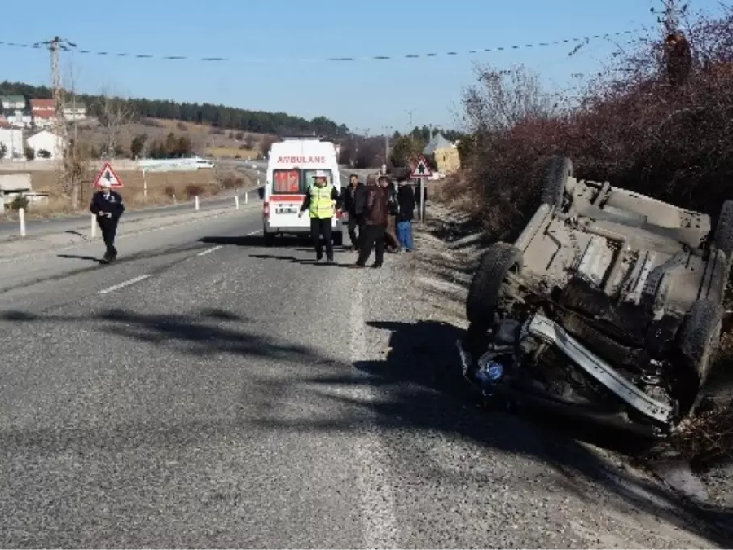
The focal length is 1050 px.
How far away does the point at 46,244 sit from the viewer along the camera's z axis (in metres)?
28.7

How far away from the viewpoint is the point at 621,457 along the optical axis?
8.69m

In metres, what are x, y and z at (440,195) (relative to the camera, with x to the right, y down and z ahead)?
(3.94, -4.27, 56.38)

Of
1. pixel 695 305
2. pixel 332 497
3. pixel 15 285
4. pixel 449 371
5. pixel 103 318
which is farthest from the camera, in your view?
pixel 15 285

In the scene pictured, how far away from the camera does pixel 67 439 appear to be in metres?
7.01

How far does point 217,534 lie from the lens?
5.35 m

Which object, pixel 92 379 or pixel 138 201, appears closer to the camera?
pixel 92 379

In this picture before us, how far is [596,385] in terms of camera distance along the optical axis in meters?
7.76

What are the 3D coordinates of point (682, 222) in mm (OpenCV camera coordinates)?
(3035, -508, 10161)

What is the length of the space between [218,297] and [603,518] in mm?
9726

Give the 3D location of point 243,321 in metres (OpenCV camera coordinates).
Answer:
(-1.49, 0.56, 12.70)

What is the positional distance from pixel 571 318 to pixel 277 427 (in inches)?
100

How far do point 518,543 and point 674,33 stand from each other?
1065 cm

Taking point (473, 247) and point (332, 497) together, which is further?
point (473, 247)

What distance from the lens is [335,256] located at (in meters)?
23.1

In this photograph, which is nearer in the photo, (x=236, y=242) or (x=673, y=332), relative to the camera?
(x=673, y=332)

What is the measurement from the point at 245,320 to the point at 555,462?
19.9 feet

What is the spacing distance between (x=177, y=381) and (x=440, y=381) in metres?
2.38

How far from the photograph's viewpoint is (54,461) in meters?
6.50

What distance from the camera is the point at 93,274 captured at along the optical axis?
1912 centimetres

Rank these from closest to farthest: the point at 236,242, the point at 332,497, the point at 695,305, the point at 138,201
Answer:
1. the point at 332,497
2. the point at 695,305
3. the point at 236,242
4. the point at 138,201

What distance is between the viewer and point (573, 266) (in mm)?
9526

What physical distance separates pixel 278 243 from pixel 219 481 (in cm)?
2128
